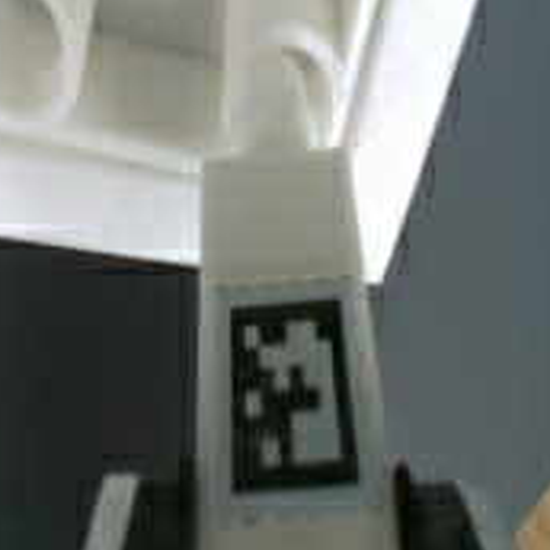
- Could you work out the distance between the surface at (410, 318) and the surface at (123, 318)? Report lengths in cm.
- About 12.4 cm.
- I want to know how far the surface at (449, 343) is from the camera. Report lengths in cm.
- About 23.2 cm.
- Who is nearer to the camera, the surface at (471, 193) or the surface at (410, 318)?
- The surface at (471, 193).
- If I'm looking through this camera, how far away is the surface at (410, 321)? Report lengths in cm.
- About 22.3 cm.
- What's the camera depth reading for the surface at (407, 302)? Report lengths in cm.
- About 21.8 cm.
